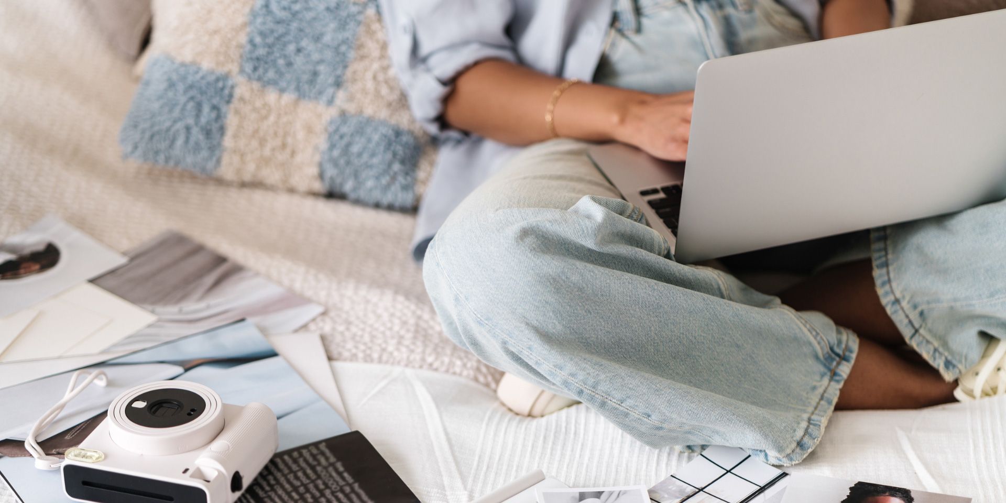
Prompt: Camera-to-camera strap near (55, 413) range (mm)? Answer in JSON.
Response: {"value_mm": 720}

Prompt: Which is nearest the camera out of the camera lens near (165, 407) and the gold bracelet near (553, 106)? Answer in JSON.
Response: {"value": "camera lens"}

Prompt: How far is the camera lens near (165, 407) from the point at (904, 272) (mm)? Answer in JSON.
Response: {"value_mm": 529}

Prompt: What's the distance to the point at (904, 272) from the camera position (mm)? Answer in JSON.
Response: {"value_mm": 829}

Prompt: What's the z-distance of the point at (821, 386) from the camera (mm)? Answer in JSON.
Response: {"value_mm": 768}

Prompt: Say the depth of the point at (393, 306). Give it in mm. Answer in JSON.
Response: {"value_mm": 889}

